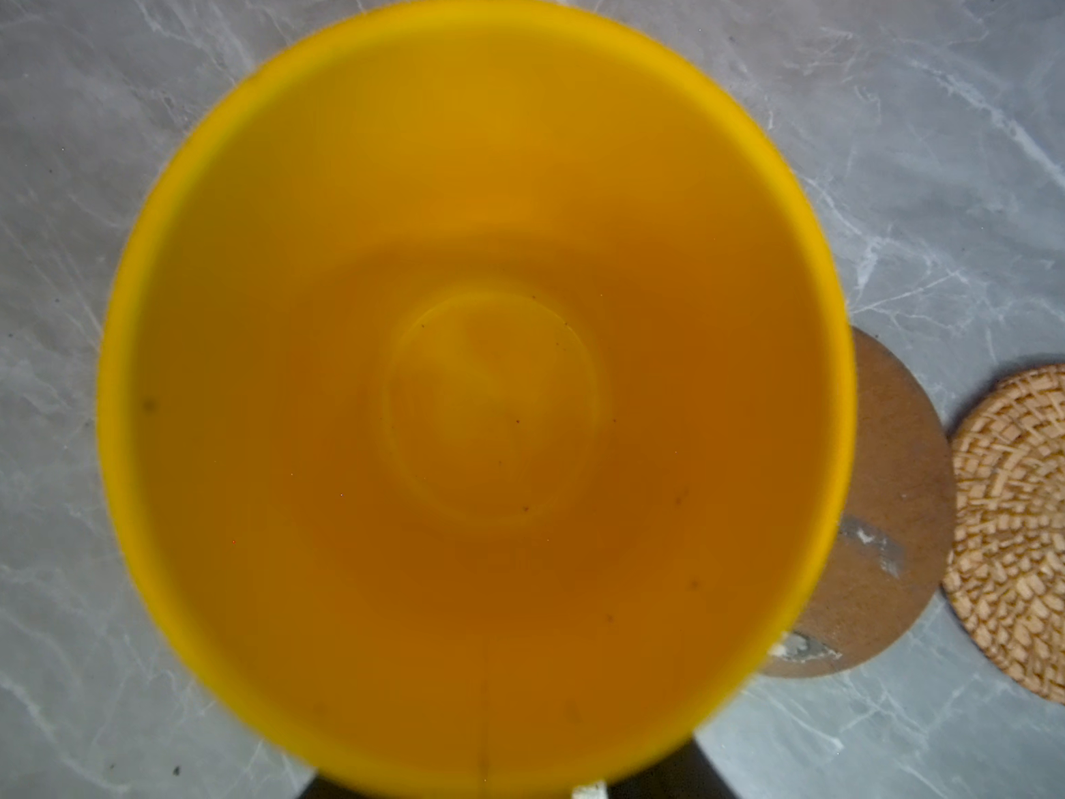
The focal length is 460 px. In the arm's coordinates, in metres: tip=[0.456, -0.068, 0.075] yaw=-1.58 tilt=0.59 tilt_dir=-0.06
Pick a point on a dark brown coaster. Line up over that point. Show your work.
Dark brown coaster: at (883, 570)
Spot straight below the gripper: (503, 568)
Error right in the picture ≈ 0.121 m
Error up in the picture ≈ 0.002 m
Picture right, in the arm's axes = (cos(yaw), sin(yaw)) = (cos(-1.58), sin(-1.58)) = (-0.009, -1.000)
Picture up, in the arm's axes = (-sin(yaw), cos(yaw)) = (1.000, -0.009)
Move = error right · picture right + error up · picture up = 0.121 · (-0.009, -1.000) + 0.002 · (1.000, -0.009) = (0.001, -0.121) m
Goal = tip + move = (0.456, -0.068) + (0.001, -0.121) = (0.457, -0.189) m
Distance to move = √(0.001² + (-0.121)²) = 0.121 m
Lined up to begin with (within 0.02 m)? 0.121 ≥ 0.02, so no
